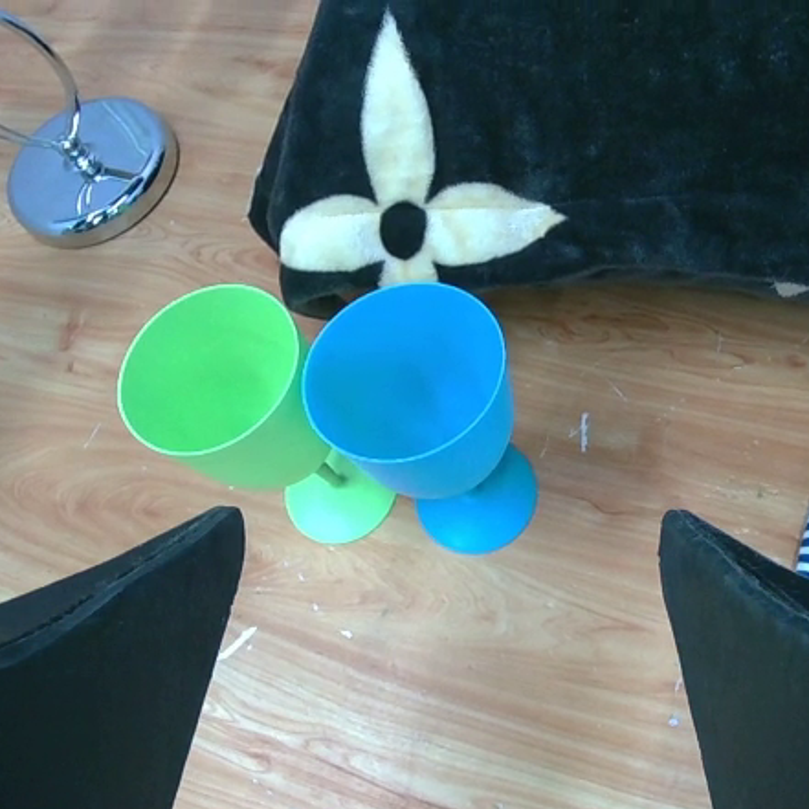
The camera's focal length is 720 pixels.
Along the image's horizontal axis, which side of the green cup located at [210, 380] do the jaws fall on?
Right

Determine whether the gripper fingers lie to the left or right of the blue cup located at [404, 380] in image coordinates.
Right

